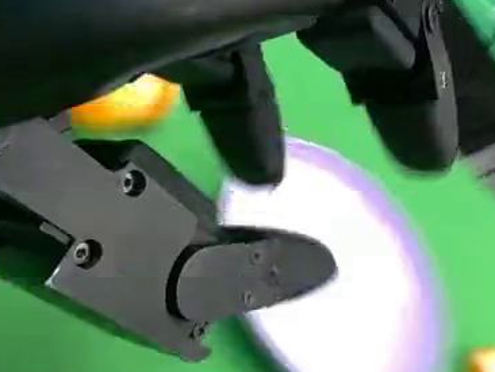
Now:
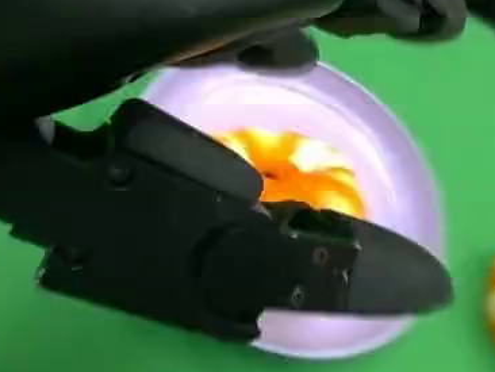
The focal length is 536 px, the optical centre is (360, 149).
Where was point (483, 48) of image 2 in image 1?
[455, 172]
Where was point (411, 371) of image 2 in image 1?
out of view
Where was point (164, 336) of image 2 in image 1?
out of view
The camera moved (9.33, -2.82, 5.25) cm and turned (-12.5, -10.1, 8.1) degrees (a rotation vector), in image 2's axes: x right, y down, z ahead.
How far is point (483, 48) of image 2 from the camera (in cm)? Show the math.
Match in image 1: (455, 172)
Lens distortion: small
Corrected for the turn = (455, 172) rotated by (12.5, 10.1, -8.1) degrees = (553, 31)
Parallax in x = 553 - 483 = 70 px
Pixels from centre = 553 - 360 = 193 px
Depth = (focal length * move right - pixels from centre * move ahead) / parallax = (536 * 9.33 - 193 * 5.25) / 70 = (5000.88 - 1013.25) / 70 = 3987.63 / 70 = 57.0 cm
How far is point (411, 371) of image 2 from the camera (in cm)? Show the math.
Match in image 1: out of view, so can't triangulate
Estimated depth ≈ 30.8 cm
